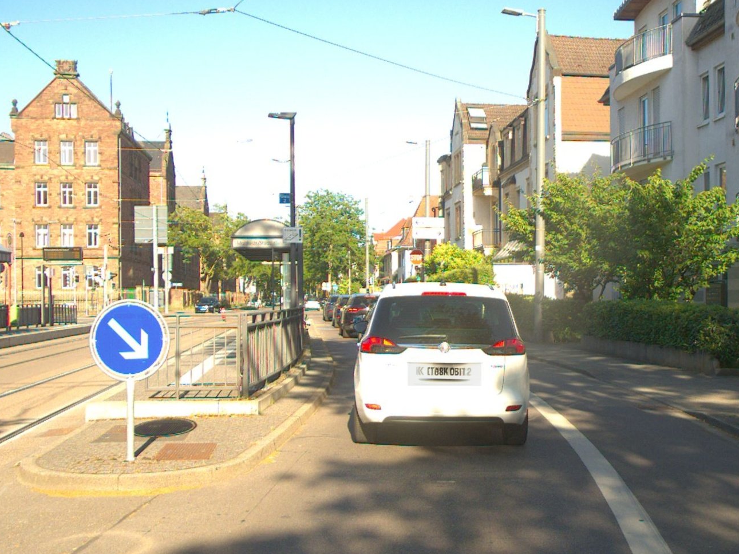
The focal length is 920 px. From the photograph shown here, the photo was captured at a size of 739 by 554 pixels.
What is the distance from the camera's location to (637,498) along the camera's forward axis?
23.4ft

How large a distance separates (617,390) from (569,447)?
6.22 meters

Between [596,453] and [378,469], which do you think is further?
[596,453]

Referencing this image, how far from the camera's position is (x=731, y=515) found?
6.51 m

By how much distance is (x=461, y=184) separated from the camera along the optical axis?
202 feet

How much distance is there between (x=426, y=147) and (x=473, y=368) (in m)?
44.8

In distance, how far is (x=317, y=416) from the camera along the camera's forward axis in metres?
11.7

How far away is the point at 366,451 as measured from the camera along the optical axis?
9.14 meters

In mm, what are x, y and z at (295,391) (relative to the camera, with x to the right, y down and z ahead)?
(-1062, 1580, 13435)

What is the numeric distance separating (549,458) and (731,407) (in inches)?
180

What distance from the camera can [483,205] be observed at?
6036 centimetres

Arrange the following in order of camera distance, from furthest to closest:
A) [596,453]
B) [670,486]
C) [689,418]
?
1. [689,418]
2. [596,453]
3. [670,486]

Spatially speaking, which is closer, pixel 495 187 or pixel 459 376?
pixel 459 376

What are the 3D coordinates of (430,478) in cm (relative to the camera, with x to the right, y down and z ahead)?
(53, 167, 799)

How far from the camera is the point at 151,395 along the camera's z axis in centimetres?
1155

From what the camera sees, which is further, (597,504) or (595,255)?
(595,255)

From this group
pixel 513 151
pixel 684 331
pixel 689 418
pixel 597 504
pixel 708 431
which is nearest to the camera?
pixel 597 504

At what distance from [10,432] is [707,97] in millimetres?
23116

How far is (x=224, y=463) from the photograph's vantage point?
26.1 ft

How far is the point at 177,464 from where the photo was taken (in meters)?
7.89

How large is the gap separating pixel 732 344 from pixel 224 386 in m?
9.43

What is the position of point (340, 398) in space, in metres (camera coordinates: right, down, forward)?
(-0.42, 1.71, 13.70)

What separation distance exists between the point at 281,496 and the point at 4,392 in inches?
401
